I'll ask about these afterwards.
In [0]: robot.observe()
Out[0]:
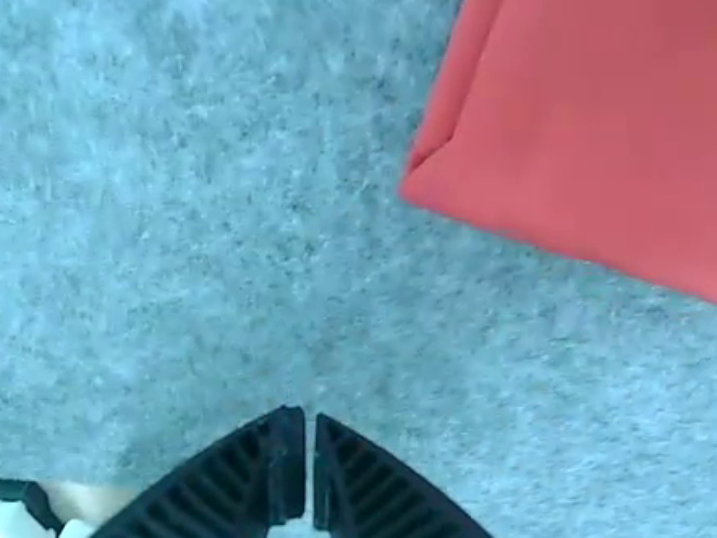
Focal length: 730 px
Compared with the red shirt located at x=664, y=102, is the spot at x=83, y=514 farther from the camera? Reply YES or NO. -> YES.
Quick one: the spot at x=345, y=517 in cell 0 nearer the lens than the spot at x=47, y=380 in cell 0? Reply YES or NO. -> YES.
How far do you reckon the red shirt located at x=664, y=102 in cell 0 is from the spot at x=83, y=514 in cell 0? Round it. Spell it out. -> Twenty-three centimetres.
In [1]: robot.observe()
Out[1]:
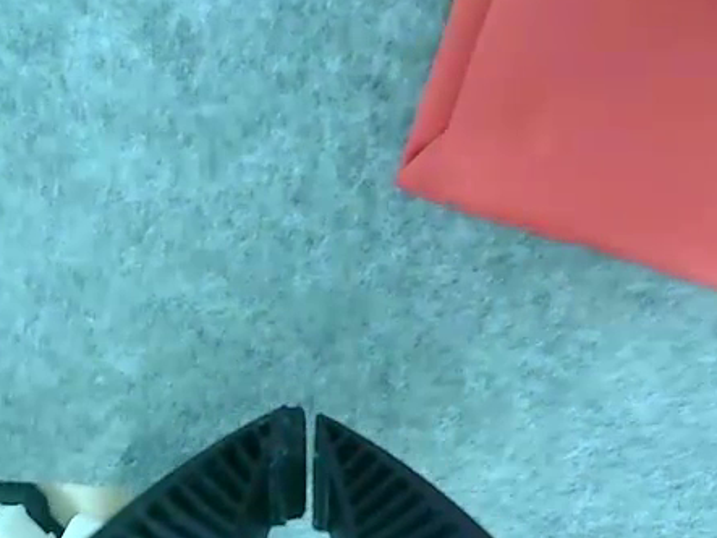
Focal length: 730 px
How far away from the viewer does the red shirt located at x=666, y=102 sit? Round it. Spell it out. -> Eighteen centimetres.
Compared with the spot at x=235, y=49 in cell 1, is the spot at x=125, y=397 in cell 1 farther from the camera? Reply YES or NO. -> YES.
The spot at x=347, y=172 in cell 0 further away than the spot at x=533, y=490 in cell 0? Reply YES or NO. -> NO.
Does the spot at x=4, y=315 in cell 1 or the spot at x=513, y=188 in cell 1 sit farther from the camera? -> The spot at x=4, y=315 in cell 1.
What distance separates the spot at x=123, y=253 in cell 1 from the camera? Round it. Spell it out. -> Twenty-one centimetres.
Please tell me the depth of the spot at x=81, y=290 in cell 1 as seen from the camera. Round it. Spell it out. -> Twenty-two centimetres.
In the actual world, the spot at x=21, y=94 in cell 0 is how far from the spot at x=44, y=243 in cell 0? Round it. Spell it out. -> Four centimetres.
